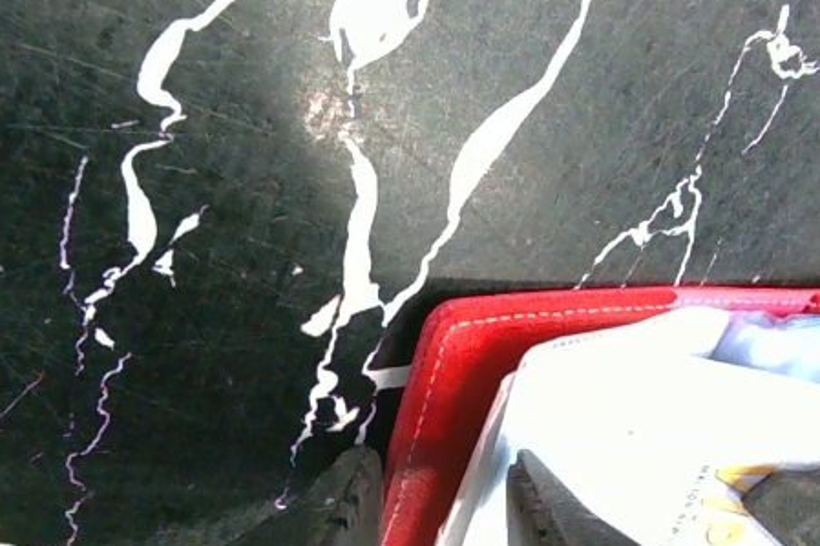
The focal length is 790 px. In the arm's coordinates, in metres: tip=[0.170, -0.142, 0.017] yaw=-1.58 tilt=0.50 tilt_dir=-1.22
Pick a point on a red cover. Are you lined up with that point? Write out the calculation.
Red cover: at (484, 333)
Where the gripper would land: (435, 448)
Offset right in the picture ≈ 0.010 m
Offset up in the picture ≈ 0.024 m
Picture right, in the arm's axes = (cos(yaw), sin(yaw)) = (cos(-1.58), sin(-1.58)) = (-0.009, -1.000)
Picture up, in the arm's axes = (-sin(yaw), cos(yaw)) = (1.000, -0.009)
Move = offset right × picture right + offset up × picture up = 0.010 × (-0.009, -1.000) + 0.024 × (1.000, -0.009) = (0.024, -0.010) m
Target = tip + move = (0.170, -0.142) + (0.024, -0.010) = (0.194, -0.152) m
Distance to move = √(0.024² + (-0.010)²) = 0.026 m
Lined up (within 0.02 m)? 0.026 ≥ 0.02, so no
